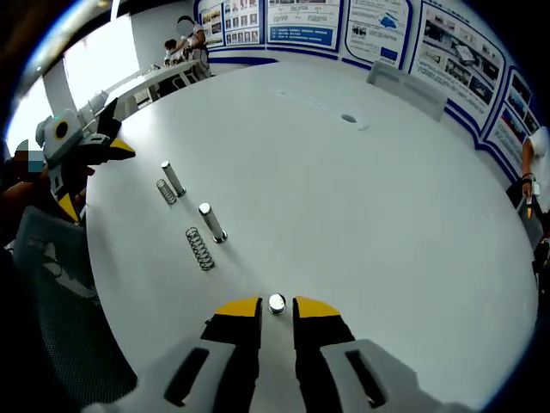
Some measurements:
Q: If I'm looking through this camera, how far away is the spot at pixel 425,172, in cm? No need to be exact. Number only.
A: 28
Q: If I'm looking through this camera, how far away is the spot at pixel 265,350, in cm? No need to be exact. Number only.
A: 13
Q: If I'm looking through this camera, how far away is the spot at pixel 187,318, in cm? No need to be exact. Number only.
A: 15
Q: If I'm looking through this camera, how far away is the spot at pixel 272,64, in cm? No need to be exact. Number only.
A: 78
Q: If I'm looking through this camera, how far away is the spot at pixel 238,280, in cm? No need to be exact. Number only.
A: 17
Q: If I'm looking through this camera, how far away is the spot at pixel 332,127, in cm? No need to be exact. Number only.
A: 34
